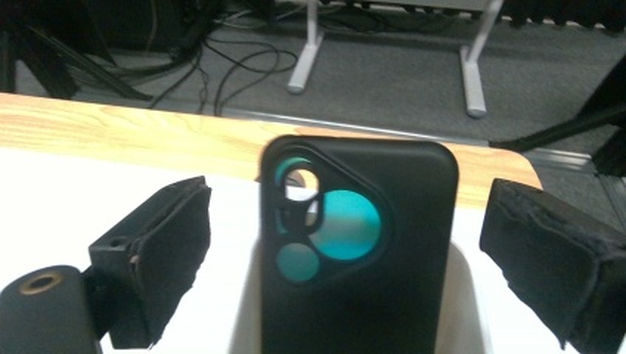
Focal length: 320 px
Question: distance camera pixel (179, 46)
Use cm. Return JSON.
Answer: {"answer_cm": 143}

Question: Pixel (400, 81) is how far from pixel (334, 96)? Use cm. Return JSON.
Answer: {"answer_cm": 32}

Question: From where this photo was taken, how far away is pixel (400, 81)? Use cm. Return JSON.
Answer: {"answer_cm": 144}

